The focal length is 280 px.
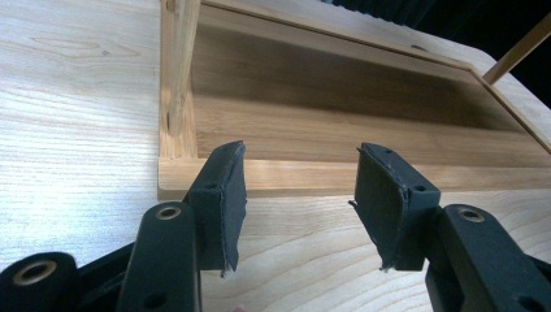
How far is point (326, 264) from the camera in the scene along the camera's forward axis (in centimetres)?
15.3

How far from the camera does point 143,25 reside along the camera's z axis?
0.228 m

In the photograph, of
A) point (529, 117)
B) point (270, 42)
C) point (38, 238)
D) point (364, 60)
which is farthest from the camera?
point (529, 117)

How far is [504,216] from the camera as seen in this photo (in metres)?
0.239

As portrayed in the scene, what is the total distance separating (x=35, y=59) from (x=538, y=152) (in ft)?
1.617

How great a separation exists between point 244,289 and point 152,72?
6.16 inches

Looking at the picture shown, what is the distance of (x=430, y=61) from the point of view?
398 millimetres

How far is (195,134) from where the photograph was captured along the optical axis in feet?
0.543

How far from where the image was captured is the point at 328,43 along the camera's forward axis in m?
0.316

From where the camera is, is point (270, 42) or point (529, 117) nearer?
point (270, 42)

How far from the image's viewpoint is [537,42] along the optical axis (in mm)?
368

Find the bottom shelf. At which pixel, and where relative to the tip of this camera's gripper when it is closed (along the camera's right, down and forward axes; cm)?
(338, 130), offset (4.0, -2.8, 11.1)

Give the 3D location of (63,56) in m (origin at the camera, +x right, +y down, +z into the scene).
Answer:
(-0.135, -0.064, 0.178)

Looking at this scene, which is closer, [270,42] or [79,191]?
[79,191]

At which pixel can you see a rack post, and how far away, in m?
(177, 78), 0.131 m

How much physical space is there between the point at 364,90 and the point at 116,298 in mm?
269

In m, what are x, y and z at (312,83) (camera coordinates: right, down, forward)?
(0.033, -0.065, 0.254)

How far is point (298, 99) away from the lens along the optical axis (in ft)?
0.759

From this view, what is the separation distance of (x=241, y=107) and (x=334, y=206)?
0.094 meters
